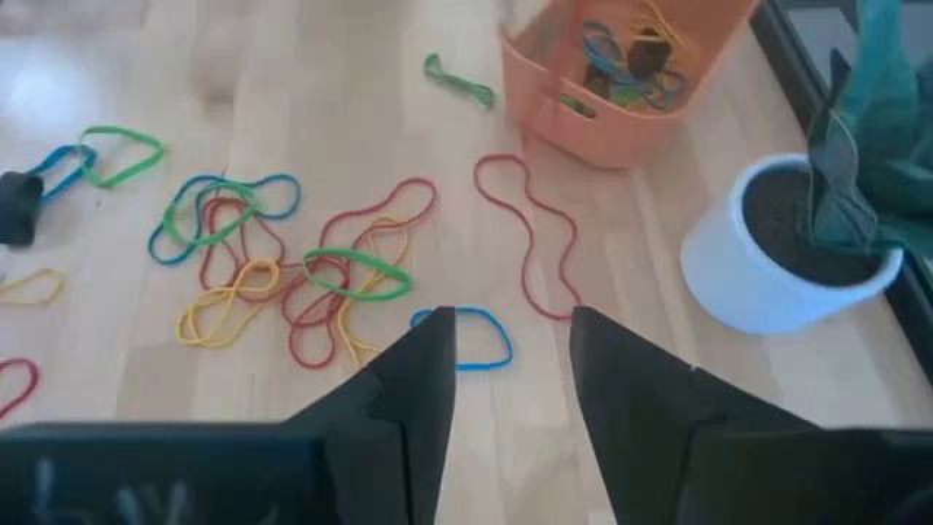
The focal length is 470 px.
In the plane normal to the approach direction, the tool must move to align with the orange bin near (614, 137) by 0.094 m to the right and 0.019 m up.
The gap from the gripper tips to the white pot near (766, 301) is around 0.246 m.
Measured along the approach axis, the fingertips are short of the orange bin by 0.244 m.
